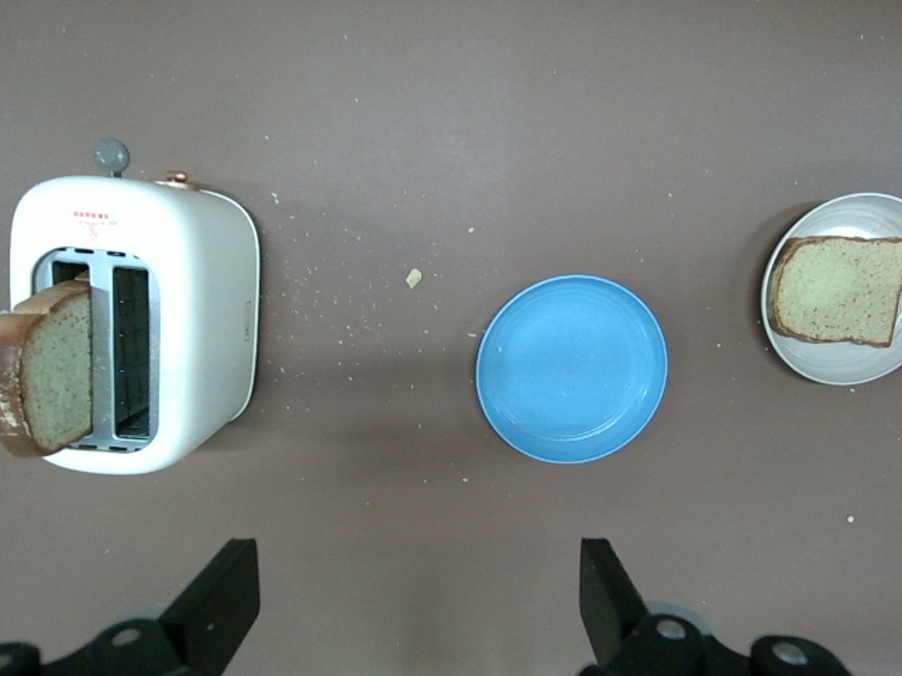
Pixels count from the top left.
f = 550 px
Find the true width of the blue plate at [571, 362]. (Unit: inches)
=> Approximately 7.8 inches
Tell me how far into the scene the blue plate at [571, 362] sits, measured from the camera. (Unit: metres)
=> Approximately 0.575 metres
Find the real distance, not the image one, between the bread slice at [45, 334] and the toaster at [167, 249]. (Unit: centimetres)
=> Approximately 9.2 centimetres
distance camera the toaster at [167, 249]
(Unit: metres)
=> Approximately 0.385 metres
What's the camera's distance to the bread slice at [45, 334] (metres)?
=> Approximately 0.343 metres
